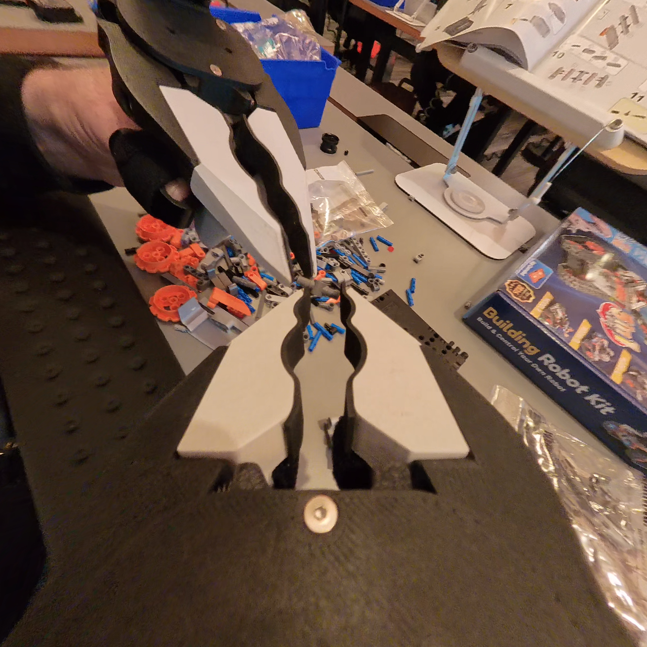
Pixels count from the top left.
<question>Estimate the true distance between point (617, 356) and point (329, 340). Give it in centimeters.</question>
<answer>Roughly 27.8 centimeters</answer>
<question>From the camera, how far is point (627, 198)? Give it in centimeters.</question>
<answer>Roughly 100.5 centimeters</answer>
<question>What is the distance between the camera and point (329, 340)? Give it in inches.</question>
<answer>Roughly 11.3 inches</answer>
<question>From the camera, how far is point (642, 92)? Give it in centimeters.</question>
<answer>Roughly 29.0 centimeters</answer>
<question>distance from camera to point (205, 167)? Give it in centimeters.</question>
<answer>Roughly 12.4 centimeters</answer>
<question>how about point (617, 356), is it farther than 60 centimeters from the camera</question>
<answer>No</answer>
